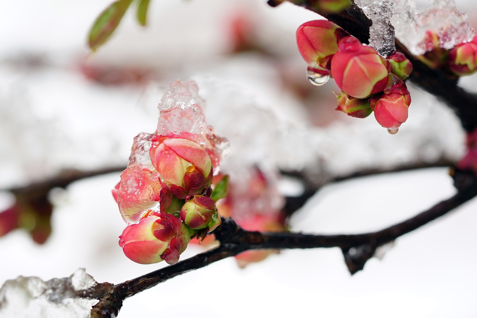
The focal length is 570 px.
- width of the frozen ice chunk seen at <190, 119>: 9 mm
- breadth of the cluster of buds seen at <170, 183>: 16 mm
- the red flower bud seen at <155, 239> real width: 8 mm
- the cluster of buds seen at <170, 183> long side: 30 mm
